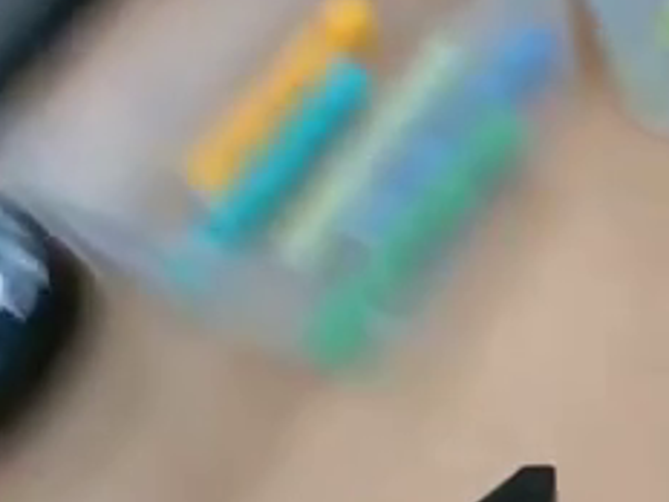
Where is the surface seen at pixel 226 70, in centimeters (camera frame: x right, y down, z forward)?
(-4.9, -8.7, 49.6)

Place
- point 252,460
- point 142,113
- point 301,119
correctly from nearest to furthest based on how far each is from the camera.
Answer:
point 252,460
point 301,119
point 142,113

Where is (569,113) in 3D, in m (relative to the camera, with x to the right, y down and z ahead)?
(0.098, -0.058, 0.389)

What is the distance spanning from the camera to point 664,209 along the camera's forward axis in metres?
0.342

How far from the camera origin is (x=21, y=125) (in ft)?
1.712

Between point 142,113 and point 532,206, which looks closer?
point 532,206

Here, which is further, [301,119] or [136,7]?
[136,7]

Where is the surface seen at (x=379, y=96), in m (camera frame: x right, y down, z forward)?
(0.022, -0.070, 0.442)

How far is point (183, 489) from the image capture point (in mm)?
343

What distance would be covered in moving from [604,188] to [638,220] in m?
0.022

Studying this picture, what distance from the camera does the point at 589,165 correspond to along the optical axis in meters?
0.369

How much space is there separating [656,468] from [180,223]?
0.238 meters

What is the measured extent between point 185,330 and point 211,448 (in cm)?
5.8

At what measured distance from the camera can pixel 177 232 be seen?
0.430m

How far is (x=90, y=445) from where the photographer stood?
368mm

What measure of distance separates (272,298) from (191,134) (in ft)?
0.396

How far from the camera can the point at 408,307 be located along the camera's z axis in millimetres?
357

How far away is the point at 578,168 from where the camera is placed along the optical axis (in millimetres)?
371

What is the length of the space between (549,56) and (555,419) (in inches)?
5.65

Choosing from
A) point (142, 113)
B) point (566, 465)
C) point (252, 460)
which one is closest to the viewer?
point (566, 465)

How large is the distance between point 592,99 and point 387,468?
181 mm

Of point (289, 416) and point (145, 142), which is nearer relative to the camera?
point (289, 416)

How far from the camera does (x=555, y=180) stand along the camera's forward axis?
0.372 metres
